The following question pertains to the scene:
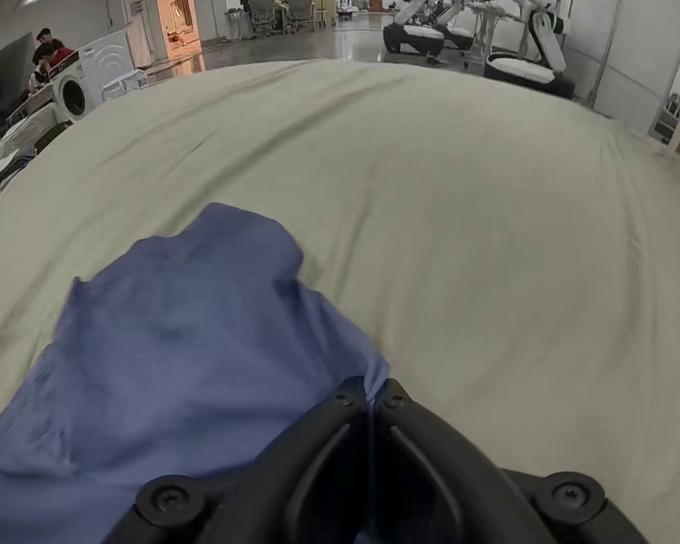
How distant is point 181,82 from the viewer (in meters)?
0.57

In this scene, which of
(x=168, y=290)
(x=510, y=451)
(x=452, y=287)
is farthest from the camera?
(x=452, y=287)

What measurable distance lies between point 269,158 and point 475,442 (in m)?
0.27

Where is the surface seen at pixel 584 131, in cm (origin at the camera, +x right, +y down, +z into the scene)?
(42.4, -24.8, 32.9)

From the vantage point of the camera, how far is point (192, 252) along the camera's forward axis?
144 mm

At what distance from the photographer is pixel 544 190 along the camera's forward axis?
8.34 inches

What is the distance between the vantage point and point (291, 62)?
55.0 centimetres

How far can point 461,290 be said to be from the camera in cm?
15.3

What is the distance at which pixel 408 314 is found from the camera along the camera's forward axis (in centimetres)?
14.5

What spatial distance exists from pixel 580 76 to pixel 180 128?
12.448 ft

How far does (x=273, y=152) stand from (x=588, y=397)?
312mm

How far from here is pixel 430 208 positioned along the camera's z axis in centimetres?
19.7

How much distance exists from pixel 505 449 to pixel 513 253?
125 millimetres

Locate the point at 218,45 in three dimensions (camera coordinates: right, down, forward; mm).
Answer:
(-2955, -5115, 4807)

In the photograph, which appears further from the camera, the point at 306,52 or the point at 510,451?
the point at 306,52

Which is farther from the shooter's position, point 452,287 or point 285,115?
point 285,115

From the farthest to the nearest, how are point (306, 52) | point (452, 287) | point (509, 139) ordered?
point (306, 52) > point (509, 139) > point (452, 287)

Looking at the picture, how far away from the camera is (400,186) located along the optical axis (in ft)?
0.70

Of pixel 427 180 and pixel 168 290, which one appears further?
pixel 427 180

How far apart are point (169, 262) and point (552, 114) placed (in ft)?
1.95

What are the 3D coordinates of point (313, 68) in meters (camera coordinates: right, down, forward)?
(-0.065, -0.420, 0.492)

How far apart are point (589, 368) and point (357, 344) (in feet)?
0.45

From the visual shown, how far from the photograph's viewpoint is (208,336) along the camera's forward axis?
0.372 feet
